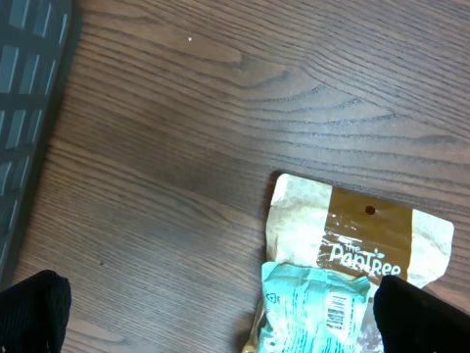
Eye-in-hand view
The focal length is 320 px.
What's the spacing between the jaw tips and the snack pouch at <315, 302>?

approx. 6.7 inches

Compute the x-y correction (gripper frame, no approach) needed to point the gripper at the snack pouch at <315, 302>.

right: 2.9 inches, then down: 4.5 inches

